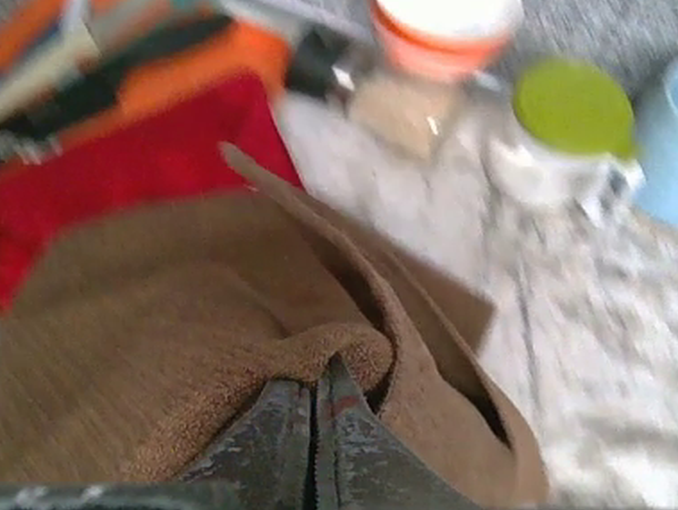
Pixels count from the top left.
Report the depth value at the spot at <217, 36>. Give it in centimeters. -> 56.7
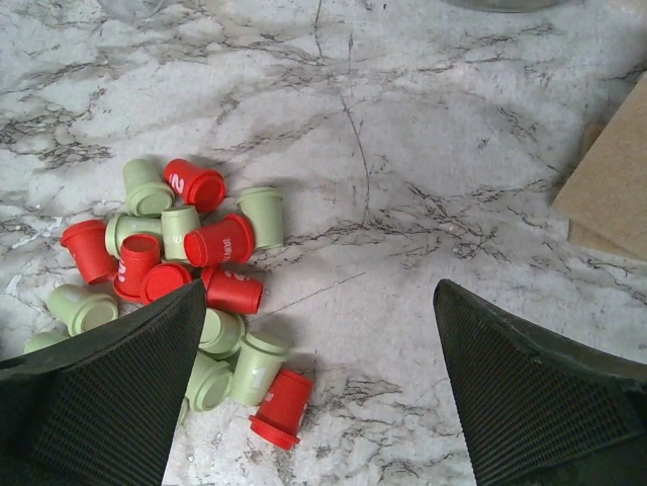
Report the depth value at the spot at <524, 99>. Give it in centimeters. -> 32.9
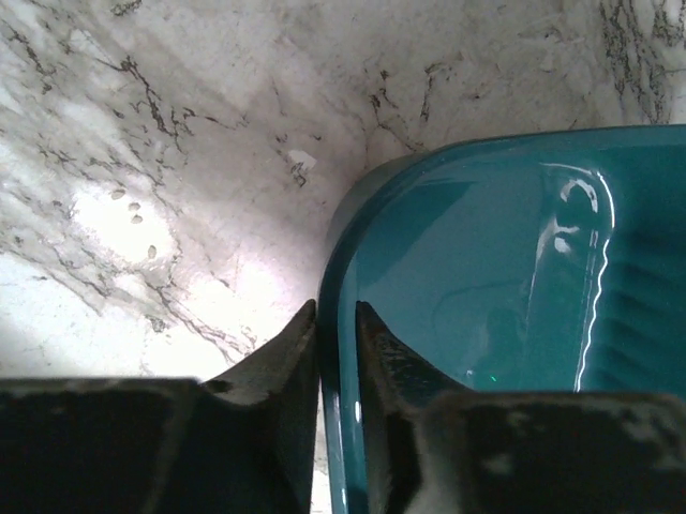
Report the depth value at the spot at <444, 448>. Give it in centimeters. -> 3.6
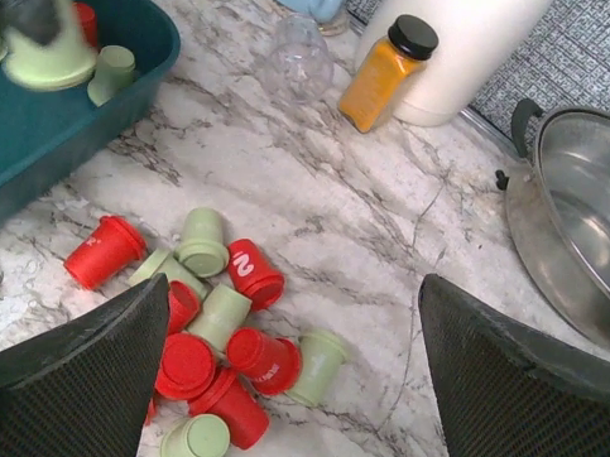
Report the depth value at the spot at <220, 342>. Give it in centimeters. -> 29.6
